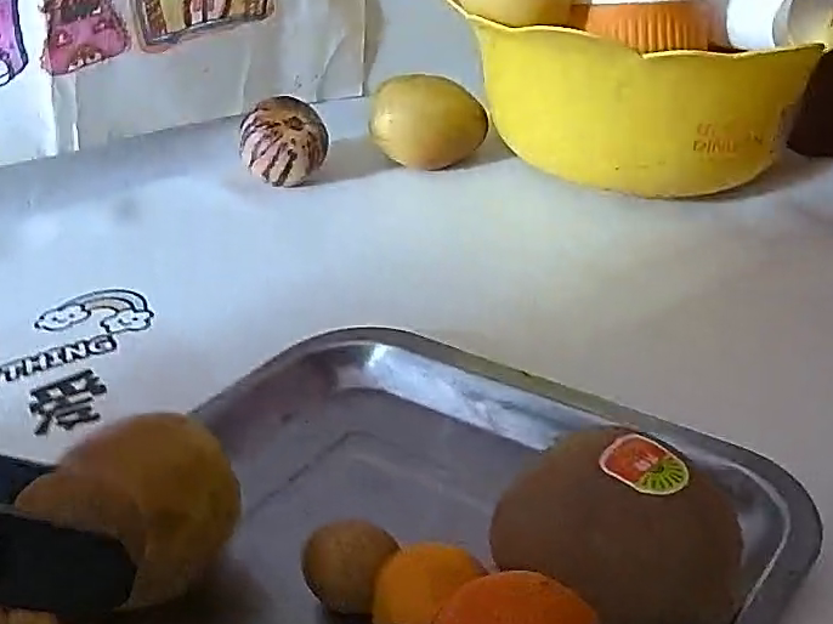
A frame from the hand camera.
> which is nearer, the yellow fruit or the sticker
It's the sticker.
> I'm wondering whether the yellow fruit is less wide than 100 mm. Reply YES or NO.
YES
